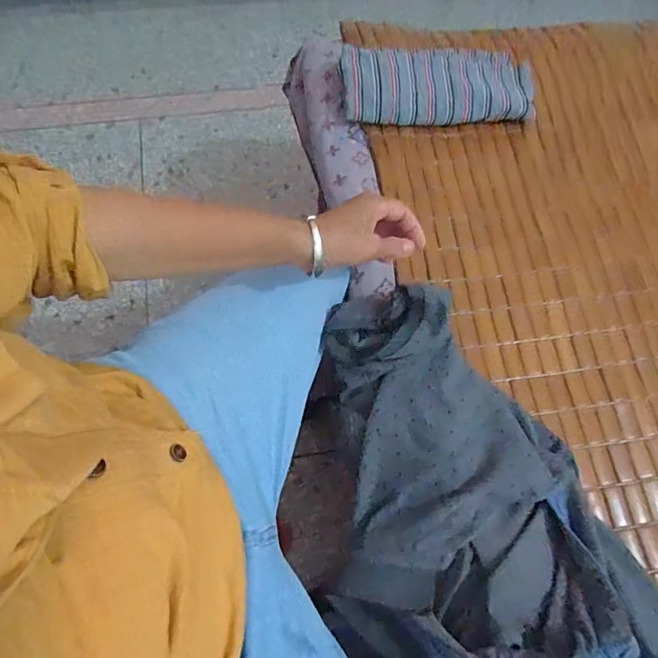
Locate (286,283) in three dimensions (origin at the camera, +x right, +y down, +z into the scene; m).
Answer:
(-0.045, -0.048, 0.489)

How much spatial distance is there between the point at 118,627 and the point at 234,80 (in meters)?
1.366

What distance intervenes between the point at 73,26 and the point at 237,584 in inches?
60.21

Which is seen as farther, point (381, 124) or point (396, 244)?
point (381, 124)

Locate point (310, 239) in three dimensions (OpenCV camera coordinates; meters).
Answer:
(-0.016, -0.076, 0.392)

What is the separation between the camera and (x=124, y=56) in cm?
125.2

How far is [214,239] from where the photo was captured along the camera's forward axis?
14.56 inches

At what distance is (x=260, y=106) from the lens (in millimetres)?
1210

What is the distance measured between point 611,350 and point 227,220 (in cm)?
45.5

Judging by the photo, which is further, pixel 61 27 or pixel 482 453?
pixel 61 27

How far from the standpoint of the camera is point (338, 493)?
46.1 cm

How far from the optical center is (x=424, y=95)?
610mm

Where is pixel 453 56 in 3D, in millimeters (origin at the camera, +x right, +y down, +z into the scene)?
(168, -369, 629)

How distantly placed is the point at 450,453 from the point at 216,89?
121.9 cm

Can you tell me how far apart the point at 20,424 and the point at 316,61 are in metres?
0.668

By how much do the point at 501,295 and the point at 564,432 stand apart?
16.4 cm

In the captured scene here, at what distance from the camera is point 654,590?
44.6 centimetres

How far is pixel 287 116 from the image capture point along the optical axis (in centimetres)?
121.6

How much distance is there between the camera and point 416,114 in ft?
1.992

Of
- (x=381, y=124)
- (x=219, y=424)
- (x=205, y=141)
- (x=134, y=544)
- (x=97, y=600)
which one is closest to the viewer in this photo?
(x=97, y=600)

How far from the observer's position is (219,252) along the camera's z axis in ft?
1.235

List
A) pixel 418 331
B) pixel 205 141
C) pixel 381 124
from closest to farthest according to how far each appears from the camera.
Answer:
pixel 418 331 < pixel 381 124 < pixel 205 141

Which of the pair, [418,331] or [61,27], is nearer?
[418,331]
